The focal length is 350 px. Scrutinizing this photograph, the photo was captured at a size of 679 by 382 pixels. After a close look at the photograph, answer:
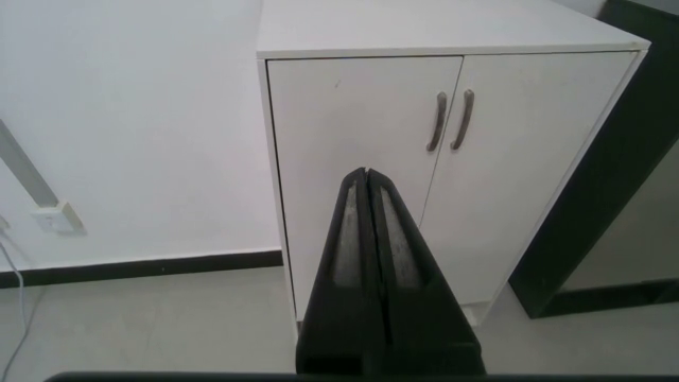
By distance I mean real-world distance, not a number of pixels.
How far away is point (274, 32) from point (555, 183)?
52.1cm

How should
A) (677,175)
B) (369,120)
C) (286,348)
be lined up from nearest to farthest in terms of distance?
(369,120)
(677,175)
(286,348)

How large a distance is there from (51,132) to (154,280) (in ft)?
1.620

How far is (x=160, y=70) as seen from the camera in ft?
2.143

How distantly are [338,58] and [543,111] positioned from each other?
31.3 centimetres

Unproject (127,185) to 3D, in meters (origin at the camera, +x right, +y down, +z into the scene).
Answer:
(-0.492, -0.019, 0.809)

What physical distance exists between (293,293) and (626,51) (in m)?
0.658

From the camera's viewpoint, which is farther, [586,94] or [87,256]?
[87,256]

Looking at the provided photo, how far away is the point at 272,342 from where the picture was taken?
0.905 meters

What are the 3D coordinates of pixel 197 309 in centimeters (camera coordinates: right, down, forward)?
(-38.8, 32.2, 95.7)

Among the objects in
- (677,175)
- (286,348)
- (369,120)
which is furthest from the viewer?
(286,348)

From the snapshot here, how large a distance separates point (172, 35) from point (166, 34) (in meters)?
0.011

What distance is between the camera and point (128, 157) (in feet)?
2.500

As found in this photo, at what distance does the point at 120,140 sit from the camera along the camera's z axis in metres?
0.734

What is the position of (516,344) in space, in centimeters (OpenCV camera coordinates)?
(48.4, 41.1, 93.2)

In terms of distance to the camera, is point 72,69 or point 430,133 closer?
point 430,133

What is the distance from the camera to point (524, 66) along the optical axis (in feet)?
1.454

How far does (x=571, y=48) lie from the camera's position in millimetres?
432

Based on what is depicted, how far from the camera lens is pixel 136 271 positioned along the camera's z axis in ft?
3.256

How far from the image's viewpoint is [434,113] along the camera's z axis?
47.2 cm

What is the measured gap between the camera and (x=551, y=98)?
18.95 inches

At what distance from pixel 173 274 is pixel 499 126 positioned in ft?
3.102
